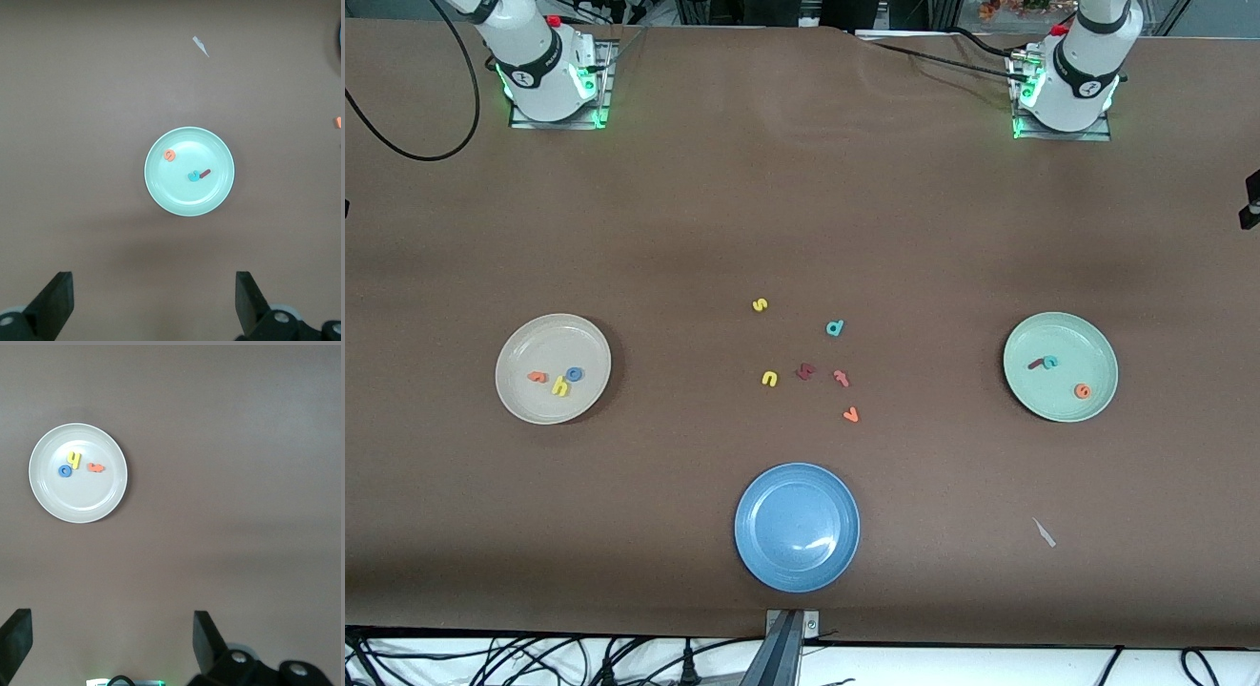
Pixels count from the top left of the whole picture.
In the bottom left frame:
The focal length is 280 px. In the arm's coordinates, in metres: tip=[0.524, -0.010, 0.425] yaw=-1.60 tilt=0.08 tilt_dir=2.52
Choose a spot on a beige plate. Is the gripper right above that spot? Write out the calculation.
Beige plate: at (82, 505)
Spot straight below the gripper: (135, 507)
Offset right in the image ≈ -0.112 m
Offset up in the image ≈ 0.008 m
Image right, in the arm's axes = (cos(yaw), sin(yaw)) = (cos(-1.60), sin(-1.60)) = (-0.029, -1.000)
Image up, in the arm's axes = (-sin(yaw), cos(yaw)) = (1.000, -0.029)
Move = offset right × image right + offset up × image up = -0.112 × (-0.029, -1.000) + 0.008 × (1.000, -0.029) = (0.011, 0.112) m
Goal = tip + move = (0.524, -0.010) + (0.011, 0.112) = (0.535, 0.102) m
Distance to move = √(0.011² + 0.112²) = 0.113 m
Lined up (within 0.02 m)? 0.113 ≥ 0.02, so no
